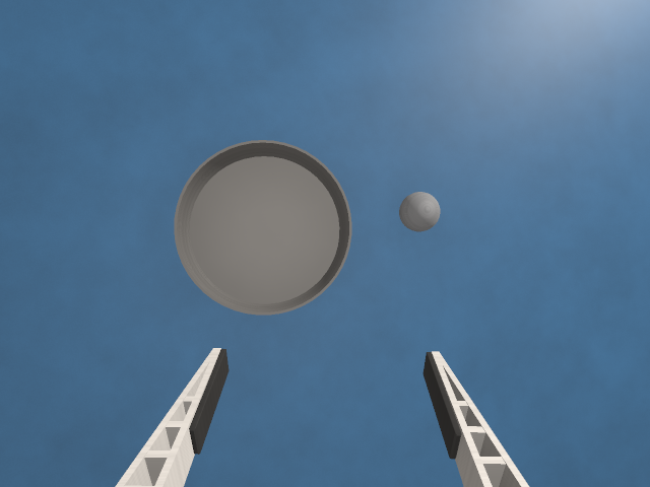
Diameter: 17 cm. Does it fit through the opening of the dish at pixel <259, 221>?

No.

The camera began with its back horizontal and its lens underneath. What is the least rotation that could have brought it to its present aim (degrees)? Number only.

8

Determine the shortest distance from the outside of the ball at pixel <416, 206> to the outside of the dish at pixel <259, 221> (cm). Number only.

4

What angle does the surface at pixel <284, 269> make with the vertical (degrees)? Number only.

90

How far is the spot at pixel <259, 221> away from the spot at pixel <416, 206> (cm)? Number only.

12

